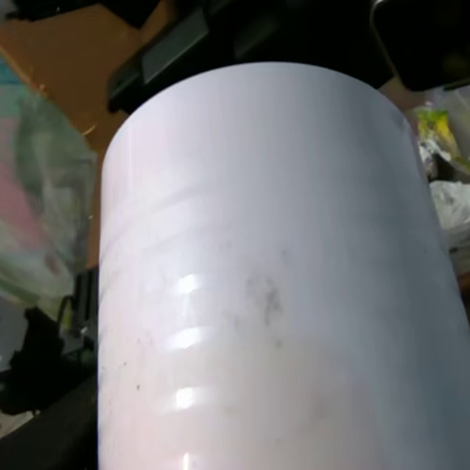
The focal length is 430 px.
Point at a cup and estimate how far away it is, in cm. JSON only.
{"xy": [274, 261], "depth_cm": 7.1}
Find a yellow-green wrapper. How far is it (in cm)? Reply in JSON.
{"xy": [440, 131], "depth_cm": 57.6}
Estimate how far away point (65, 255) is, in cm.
112.6
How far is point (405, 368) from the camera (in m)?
0.068
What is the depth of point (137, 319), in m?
0.076
